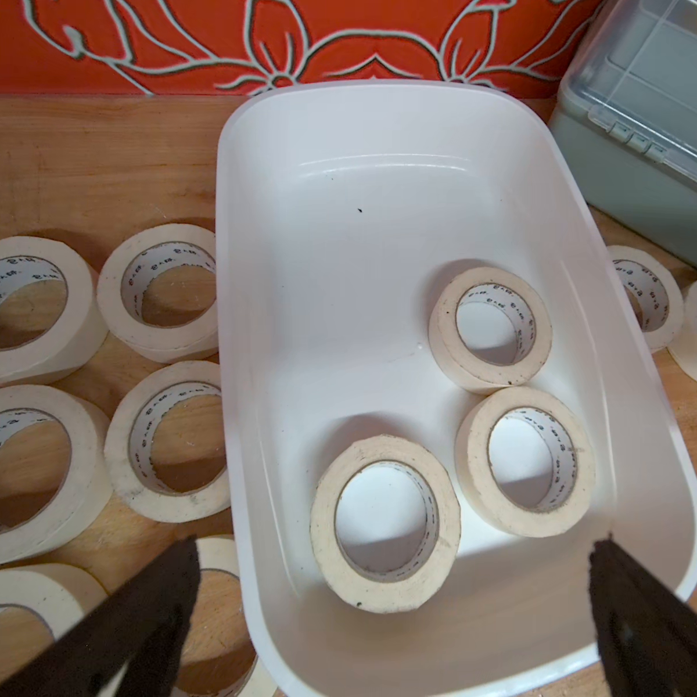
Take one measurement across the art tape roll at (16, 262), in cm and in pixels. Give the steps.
Real size ~ 12.0 cm
Edges: (12, 237), (16, 382)
Size in pixels = sqrt((16 - 12)**2 + (382 - 237)**2) = 145 px
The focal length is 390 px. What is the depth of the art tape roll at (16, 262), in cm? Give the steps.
Distance from the camera = focal length * real size / size in pixels = 390 * 12.0 / 145 = 32.3 cm
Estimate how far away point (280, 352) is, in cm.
36.4
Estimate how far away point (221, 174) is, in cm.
32.1
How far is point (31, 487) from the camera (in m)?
0.304
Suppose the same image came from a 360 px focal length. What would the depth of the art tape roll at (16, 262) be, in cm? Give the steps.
Distance from the camera = focal length * real size / size in pixels = 360 * 12.0 / 145 = 29.8 cm
